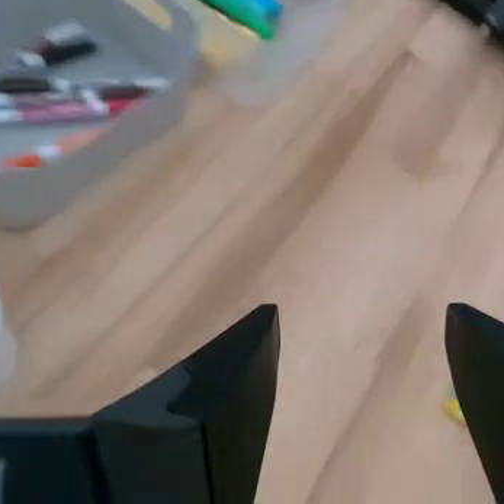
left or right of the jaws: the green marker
left
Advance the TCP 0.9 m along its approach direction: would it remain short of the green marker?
No.
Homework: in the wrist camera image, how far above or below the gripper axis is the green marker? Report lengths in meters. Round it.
up by 0.12
